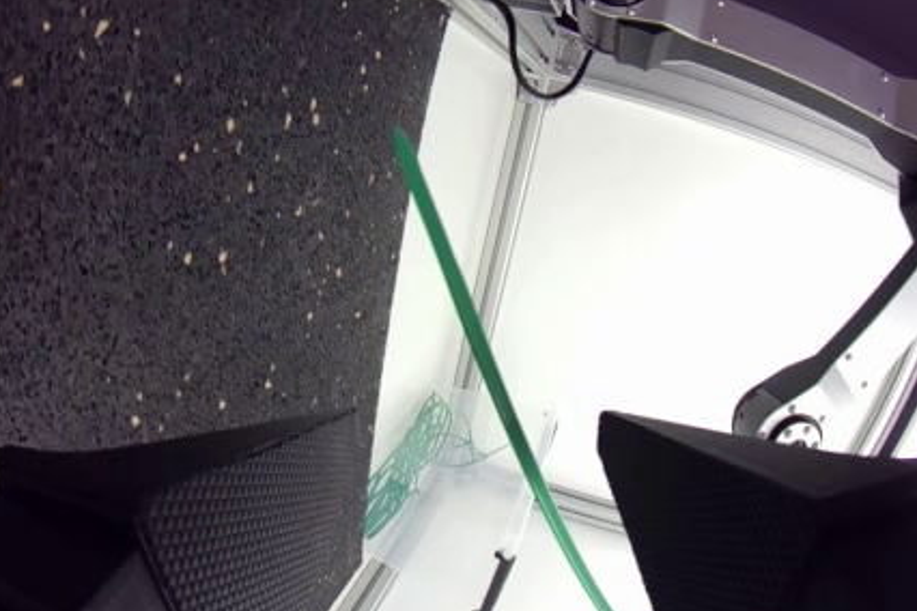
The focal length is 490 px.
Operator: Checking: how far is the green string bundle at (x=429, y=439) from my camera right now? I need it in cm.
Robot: 56.0 cm
